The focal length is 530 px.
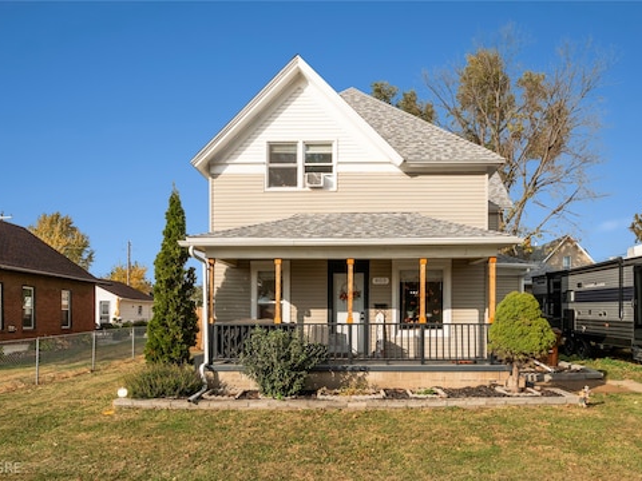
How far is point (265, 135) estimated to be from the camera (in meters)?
13.6

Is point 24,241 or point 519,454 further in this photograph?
point 24,241

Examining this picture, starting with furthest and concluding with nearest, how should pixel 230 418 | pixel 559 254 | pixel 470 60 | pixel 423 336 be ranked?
pixel 559 254
pixel 470 60
pixel 423 336
pixel 230 418

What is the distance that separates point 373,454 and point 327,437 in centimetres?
96

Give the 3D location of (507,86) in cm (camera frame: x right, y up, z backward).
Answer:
(1026, 850, -2868)

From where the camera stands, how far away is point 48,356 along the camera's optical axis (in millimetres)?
17604

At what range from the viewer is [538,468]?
6.26m

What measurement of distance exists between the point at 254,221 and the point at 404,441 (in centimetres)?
757

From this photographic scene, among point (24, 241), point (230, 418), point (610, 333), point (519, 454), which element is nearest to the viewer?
point (519, 454)

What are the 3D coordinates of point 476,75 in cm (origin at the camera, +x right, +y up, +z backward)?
(859, 910, -2880)

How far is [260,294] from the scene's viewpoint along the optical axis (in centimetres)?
1339

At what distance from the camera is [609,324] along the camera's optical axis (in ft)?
46.8

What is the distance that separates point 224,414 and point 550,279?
14801 mm

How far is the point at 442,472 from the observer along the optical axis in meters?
6.20

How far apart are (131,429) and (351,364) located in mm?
4376

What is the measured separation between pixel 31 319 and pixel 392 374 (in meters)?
16.3

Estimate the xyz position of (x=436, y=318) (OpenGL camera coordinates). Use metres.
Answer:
(2.93, -1.97, -13.26)

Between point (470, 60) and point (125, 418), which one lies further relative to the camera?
point (470, 60)

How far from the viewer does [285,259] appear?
40.2ft

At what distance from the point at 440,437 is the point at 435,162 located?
24.4 ft

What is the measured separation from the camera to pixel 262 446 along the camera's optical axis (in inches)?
287

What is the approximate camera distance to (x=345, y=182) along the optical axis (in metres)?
13.6

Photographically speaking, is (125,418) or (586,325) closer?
(125,418)
